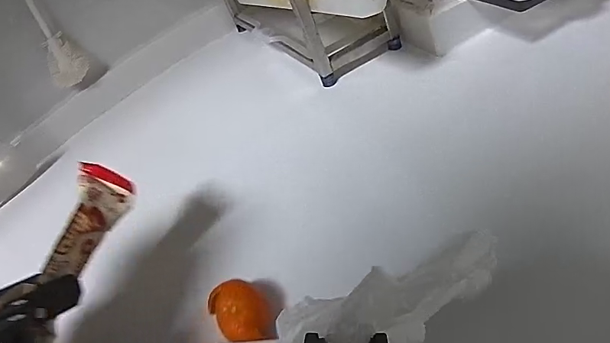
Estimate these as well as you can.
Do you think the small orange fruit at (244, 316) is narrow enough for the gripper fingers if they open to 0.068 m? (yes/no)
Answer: yes
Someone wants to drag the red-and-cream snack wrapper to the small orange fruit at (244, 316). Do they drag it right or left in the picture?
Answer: right
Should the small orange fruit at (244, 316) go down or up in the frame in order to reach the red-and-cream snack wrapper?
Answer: up
